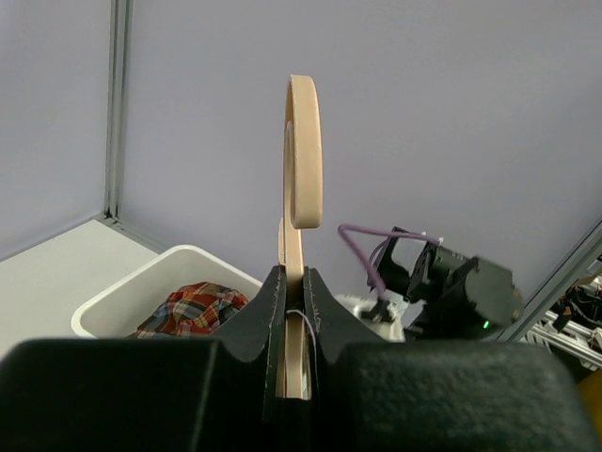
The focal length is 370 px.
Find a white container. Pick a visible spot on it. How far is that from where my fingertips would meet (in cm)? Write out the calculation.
Where the fingertips would meet: pixel (297, 277), depth ~ 14.9 cm
White container: pixel (114, 314), depth ~ 60.2 cm
Forward = object depth - fingertip depth = 60.2 - 14.9 = 45.3 cm
Right of the fingertips ~ -30.9 cm
Down from the fingertips ~ 12.2 cm
Total distance = sqrt(forward**2 + right**2 + down**2) = sqrt(45.3**2 + (-30.9)**2 + 12.2**2) = 56.2 cm
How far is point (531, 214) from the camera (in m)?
0.650
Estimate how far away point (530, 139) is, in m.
0.603
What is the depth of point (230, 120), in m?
0.788
